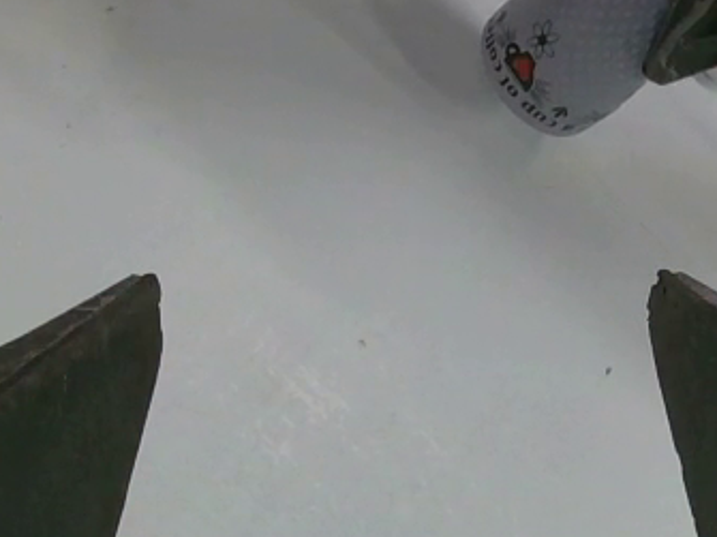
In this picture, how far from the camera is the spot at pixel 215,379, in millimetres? Measured from the camera, the spot at pixel 215,379 is 307 mm away.
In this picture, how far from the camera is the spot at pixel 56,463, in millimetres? Measured from the camera, the spot at pixel 56,463 is 111 mm away.
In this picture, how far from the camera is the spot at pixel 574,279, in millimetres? Measured from the camera, the spot at pixel 574,279 is 391 mm away.
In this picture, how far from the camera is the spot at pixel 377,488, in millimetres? Measured from the camera, the spot at pixel 377,488 is 322 mm away.
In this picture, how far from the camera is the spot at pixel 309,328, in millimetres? Measured from the camera, the spot at pixel 309,328 is 328 mm away.
